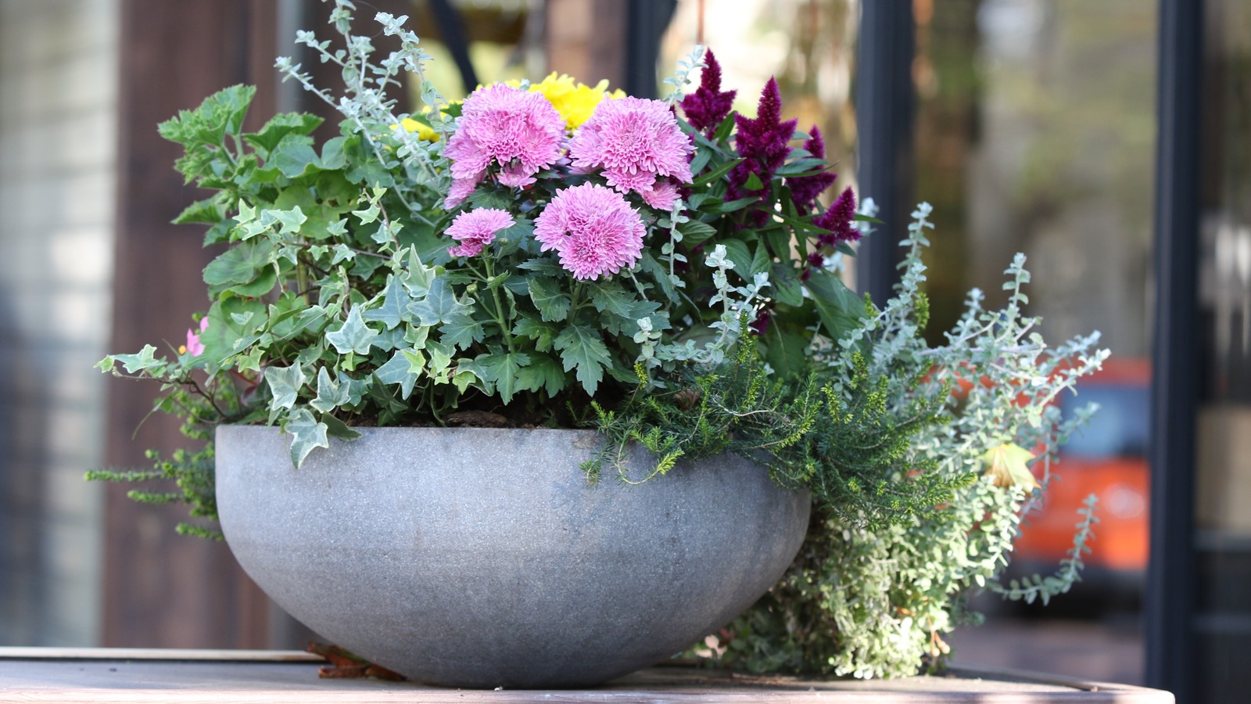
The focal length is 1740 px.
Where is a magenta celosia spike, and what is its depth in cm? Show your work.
Location: (761, 147)
Opposite edges: (754, 223), (776, 80)
Span in the image = √((776 − 754)² + (223 − 80)²) = 145 px
Actual span ≈ 10.2 cm
Depth = focal length × actual span / span in the image = 1740 × 10.2 / 145 = 122.4 cm
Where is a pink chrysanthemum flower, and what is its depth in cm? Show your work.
Location: (635, 149)
Opposite edges: (583, 124), (690, 177)
Span in the image = √((690 − 583)² + (177 − 124)²) = 119 px
Actual span ≈ 7.9 cm
Depth = focal length × actual span / span in the image = 1740 × 7.9 / 119 = 115.5 cm
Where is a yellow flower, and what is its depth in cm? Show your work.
Location: (573, 97)
Opposite edges: (510, 83), (623, 97)
Span in the image = √((623 − 510)² + (97 − 83)²) = 114 px
Actual span ≈ 8.6 cm
Depth = focal length × actual span / span in the image = 1740 × 8.6 / 114 = 131.3 cm
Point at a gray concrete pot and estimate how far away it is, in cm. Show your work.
Location: (502, 551)
Opposite edges: (222, 526), (782, 572)
Span in the image = √((782 − 222)² + (572 − 526)²) = 562 px
Actual span ≈ 36.9 cm
Depth = focal length × actual span / span in the image = 1740 × 36.9 / 562 = 114.2 cm
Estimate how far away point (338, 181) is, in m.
1.25
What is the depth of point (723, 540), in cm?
115.7
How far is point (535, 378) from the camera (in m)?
1.14
